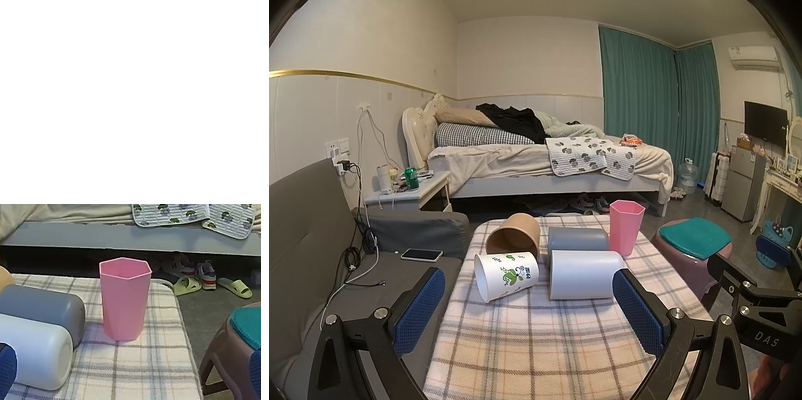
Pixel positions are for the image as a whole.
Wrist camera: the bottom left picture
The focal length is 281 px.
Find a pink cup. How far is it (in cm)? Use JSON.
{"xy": [124, 299], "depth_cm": 33.3}
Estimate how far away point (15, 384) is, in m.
0.27
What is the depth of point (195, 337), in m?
1.20
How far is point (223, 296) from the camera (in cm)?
156.0
